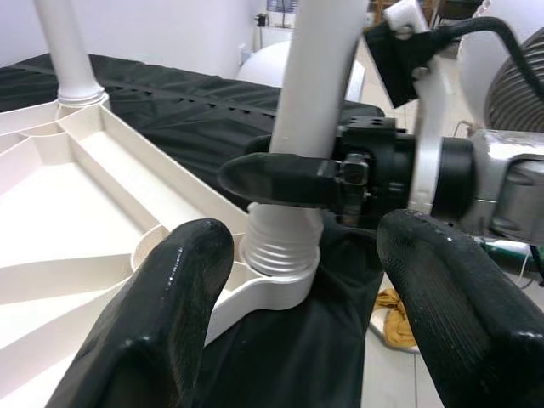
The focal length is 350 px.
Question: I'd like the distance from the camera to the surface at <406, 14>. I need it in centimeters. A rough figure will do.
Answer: 15

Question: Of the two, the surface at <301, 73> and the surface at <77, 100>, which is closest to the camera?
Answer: surface at <301, 73>

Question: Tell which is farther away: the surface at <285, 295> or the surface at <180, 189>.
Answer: surface at <180, 189>

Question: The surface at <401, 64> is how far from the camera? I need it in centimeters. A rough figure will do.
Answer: 16

